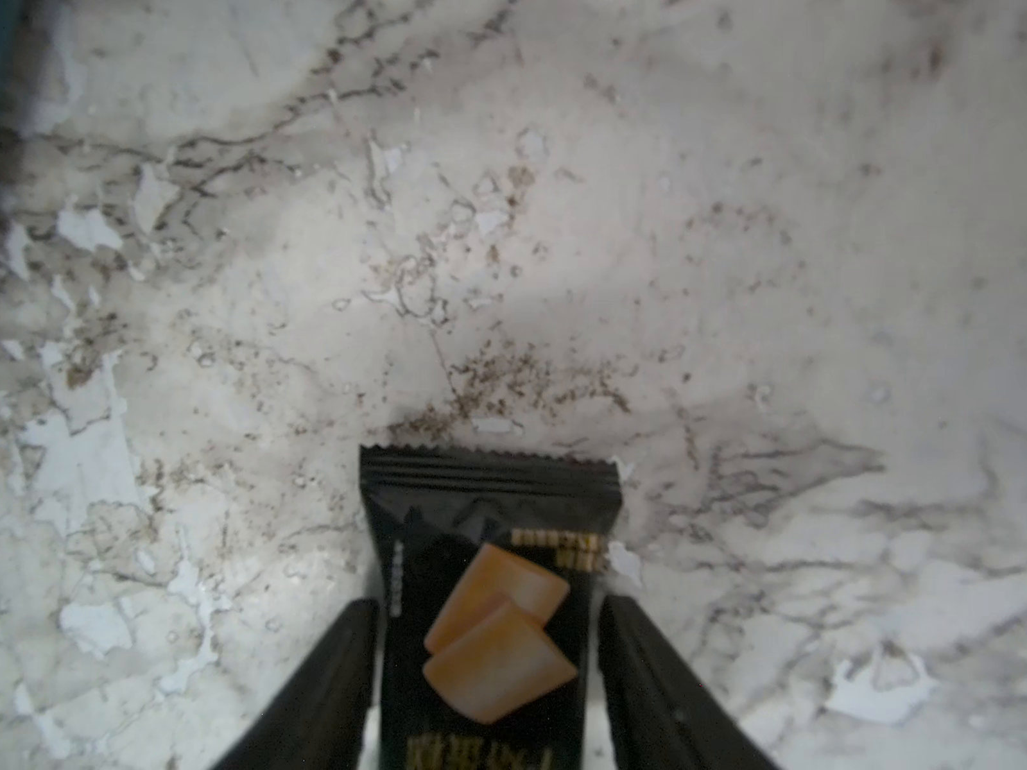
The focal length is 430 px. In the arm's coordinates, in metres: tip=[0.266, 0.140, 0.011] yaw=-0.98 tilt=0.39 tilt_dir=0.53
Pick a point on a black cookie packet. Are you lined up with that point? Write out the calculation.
Black cookie packet: pixel (493, 507)
Going straight down, the gripper lands at: (481, 628)
Error right in the image ≈ 0.002 m
Error up in the image ≈ 0.029 m
Image right, in the arm's axes = (cos(yaw), sin(yaw)) = (cos(-0.98), sin(-0.98)) = (0.557, -0.830)
Image up, in the arm's axes = (-sin(yaw), cos(yaw)) = (0.830, 0.557)
Move = error right · image right + error up · image up = 0.002 · (0.557, -0.830) + 0.029 · (0.830, 0.557) = (0.025, 0.014) m
Target = tip + move = (0.266, 0.140) + (0.025, 0.014) = (0.291, 0.154) m
Distance to move = √(0.025² + 0.014²) = 0.029 m
Lined up (within 0.02 m)? 0.029 ≥ 0.02, so no
